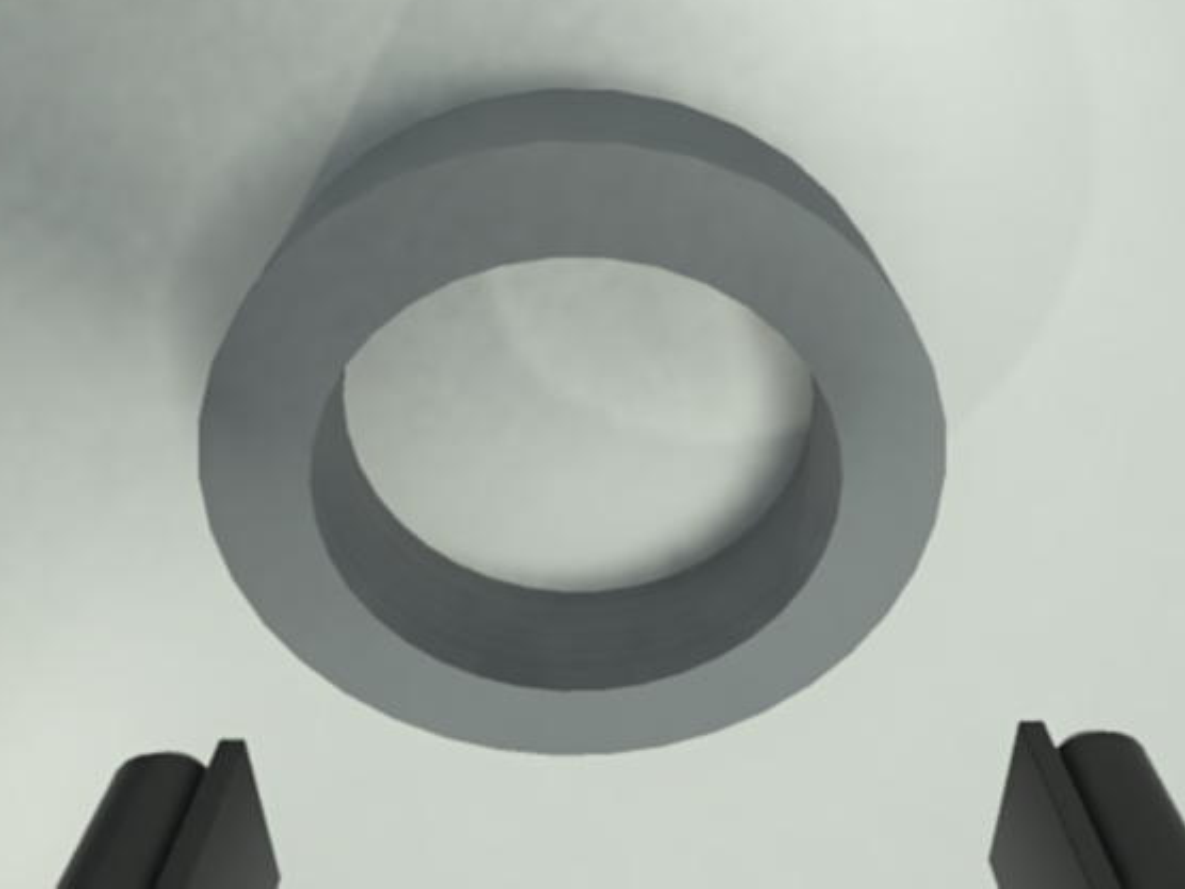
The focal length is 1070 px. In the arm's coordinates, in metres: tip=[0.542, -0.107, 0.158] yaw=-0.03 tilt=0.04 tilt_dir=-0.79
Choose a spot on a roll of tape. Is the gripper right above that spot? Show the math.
Roll of tape: pixel (546, 642)
Where the gripper would land: (616, 369)
Gap right in the image ≈ -0.013 m
Gap up in the image ≈ -0.045 m
Image right, in the arm's axes = (cos(yaw), sin(yaw)) = (cos(-0.03), sin(-0.03)) = (1.000, -0.030)
Image up, in the arm's axes = (-sin(yaw), cos(yaw)) = (0.030, 1.000)
Move = gap right × image right + gap up × image up = -0.013 × (1.000, -0.030) + (-0.045) × (0.030, 1.000) = (-0.014, -0.045) m
Goal = tip + move = (0.542, -0.107) + (-0.014, -0.045) = (0.528, -0.152) m
Length of the move = √((-0.014)² + (-0.045)²) = 0.047 m
Lined up (within 0.02 m)? 0.047 ≥ 0.02, so no
